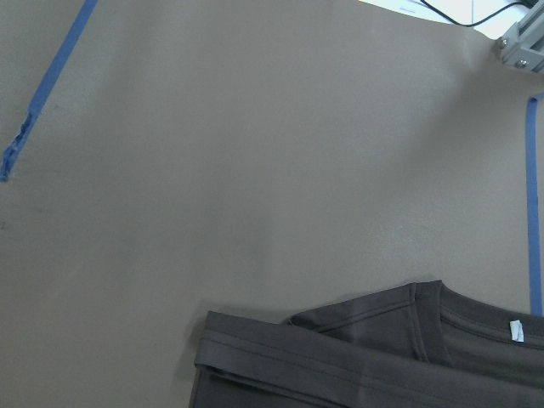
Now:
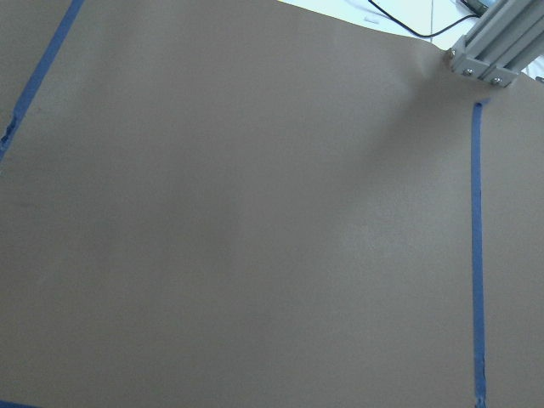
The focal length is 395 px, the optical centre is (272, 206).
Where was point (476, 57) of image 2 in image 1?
[531, 47]
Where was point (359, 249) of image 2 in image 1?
[402, 262]
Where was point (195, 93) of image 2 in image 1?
[222, 88]
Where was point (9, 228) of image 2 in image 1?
[22, 235]
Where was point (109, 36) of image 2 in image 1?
[130, 27]
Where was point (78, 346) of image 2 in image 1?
[95, 367]
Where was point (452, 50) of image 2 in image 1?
[503, 39]
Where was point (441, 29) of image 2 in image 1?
[484, 17]
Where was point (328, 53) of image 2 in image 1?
[366, 43]
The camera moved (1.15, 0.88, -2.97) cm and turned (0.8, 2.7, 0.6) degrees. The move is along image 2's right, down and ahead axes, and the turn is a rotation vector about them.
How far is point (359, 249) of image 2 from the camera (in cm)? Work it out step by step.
In image 1: (402, 262)
Lens distortion: small
With the camera's turn undone = (402, 262) rotated by (-0.8, -2.7, -0.6) degrees = (383, 266)
Parallax in x = 383 - 359 = 24 px
Pixels from centre = 383 - 272 = 111 px
Depth = (focal length * move right - pixels from centre * move ahead) / parallax = (395 * 1.15 - 111 * (-2.97)) / 24 = (454.25 - (-329.67)) / 24 = 783.92 / 24 = 32.7 cm
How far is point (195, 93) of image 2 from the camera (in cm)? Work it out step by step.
In image 1: (222, 88)
Lens distortion: small
With the camera's turn undone = (222, 88) rotated by (-0.8, -2.7, -0.6) degrees = (202, 94)
Parallax in x = 202 - 195 = 7 px, too small to triangulate
Depth by eye ~ 34.9 cm
